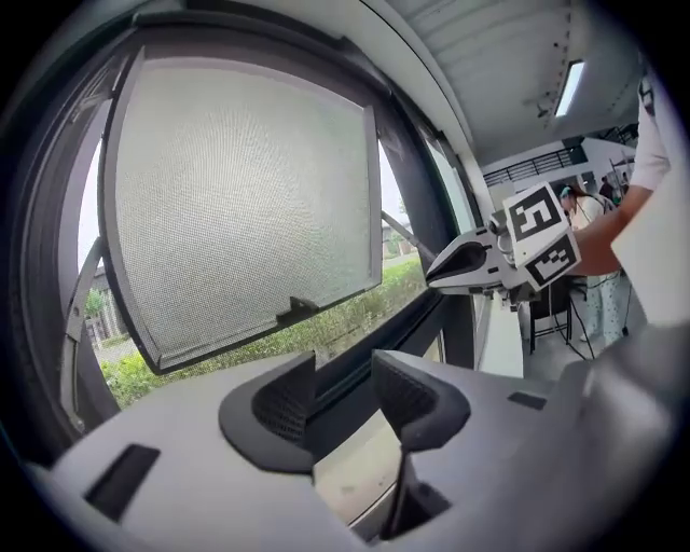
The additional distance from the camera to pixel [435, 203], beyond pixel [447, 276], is 0.265 metres.
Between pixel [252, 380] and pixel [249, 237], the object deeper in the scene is pixel [249, 237].
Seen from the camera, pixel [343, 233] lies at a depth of 0.569 metres.
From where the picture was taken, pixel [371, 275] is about 0.710 metres away.
